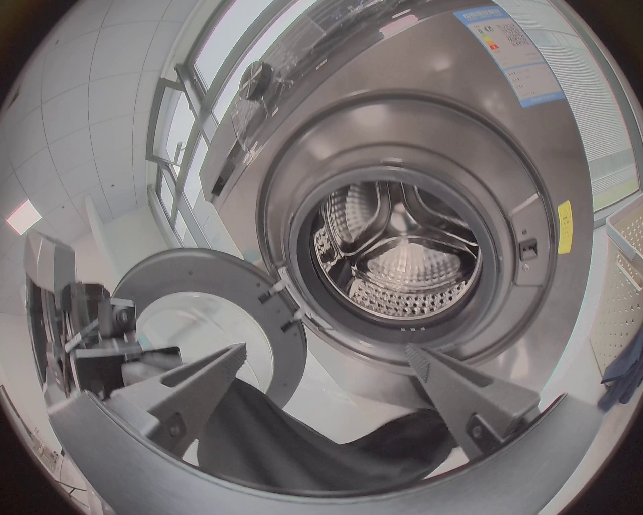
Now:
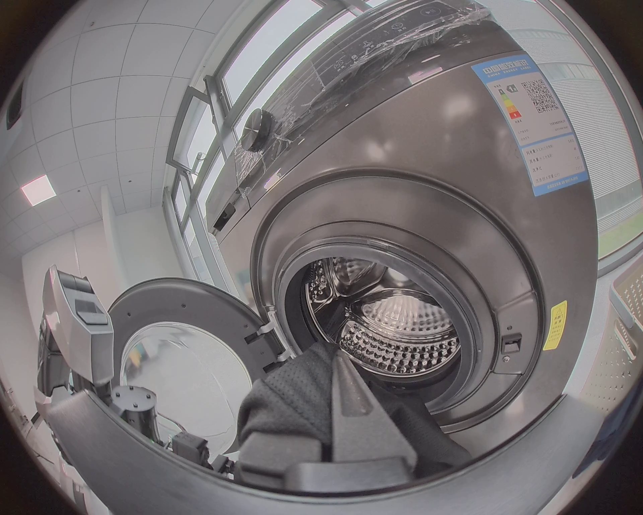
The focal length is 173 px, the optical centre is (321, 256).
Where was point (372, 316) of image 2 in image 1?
[378, 272]
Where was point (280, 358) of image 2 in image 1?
[296, 316]
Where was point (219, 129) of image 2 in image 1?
[197, 114]
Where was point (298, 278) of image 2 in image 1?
[307, 225]
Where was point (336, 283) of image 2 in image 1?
[338, 242]
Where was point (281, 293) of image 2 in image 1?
[292, 242]
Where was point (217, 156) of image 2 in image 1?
[199, 142]
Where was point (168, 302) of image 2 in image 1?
[174, 273]
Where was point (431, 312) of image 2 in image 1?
[436, 262]
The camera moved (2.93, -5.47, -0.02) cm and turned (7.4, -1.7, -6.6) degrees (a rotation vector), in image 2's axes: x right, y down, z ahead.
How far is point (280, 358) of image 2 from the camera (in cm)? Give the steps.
Same point in image 1: (296, 316)
Lens distortion: too large to triangulate
Depth by eye: about 33.6 cm
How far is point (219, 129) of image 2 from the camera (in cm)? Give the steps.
Same point in image 1: (197, 114)
Lens distortion: too large to triangulate
Depth by eye: about 127.7 cm
